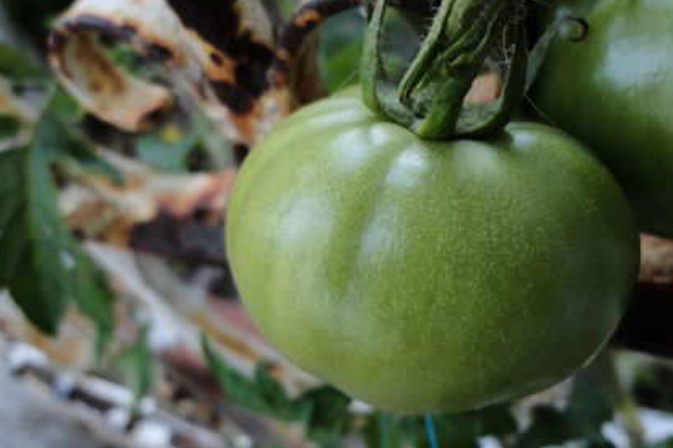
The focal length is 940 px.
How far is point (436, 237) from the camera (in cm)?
16.4
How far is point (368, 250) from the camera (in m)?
0.17
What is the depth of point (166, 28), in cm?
21.5
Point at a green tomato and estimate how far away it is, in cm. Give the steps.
Pixel: (428, 257)
Edges: (226, 228), (629, 286)
Apparent size = √((629 − 226)² + (286 − 228)²) = 407 px
Actual size ≈ 7.3 cm
Distance from the camera = focal length × actual size / apparent size = 940 × 7.3 / 407 = 16.9 cm
